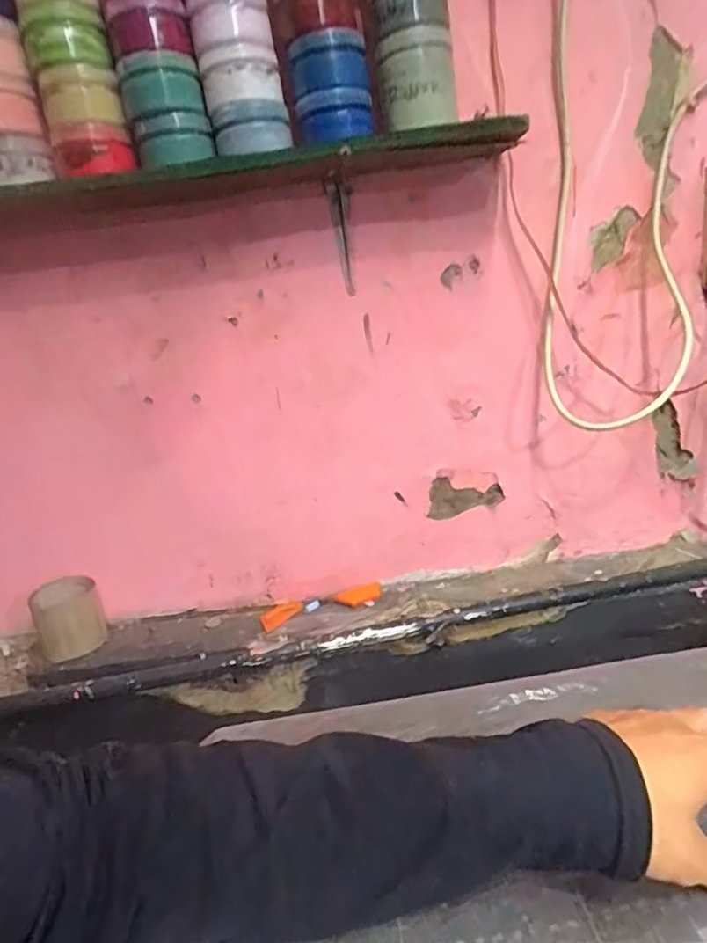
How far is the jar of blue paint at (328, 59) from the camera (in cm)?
64.9
